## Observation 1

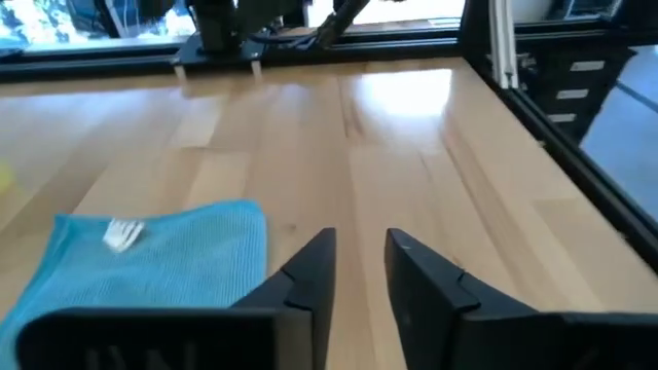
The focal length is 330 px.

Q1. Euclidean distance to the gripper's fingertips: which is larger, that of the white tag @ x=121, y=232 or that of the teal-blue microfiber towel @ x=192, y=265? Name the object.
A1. the white tag

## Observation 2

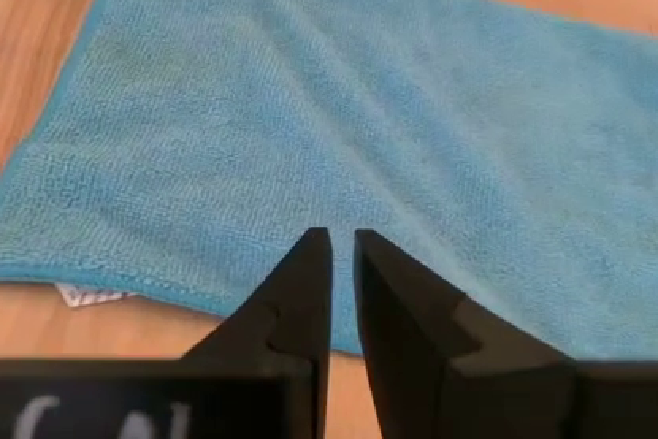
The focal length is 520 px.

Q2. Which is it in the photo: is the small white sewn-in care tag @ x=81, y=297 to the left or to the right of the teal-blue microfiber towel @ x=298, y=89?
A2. left

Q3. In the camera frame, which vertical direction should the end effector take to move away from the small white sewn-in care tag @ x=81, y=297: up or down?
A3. up

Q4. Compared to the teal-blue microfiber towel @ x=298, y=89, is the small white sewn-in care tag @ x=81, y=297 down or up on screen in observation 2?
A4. down

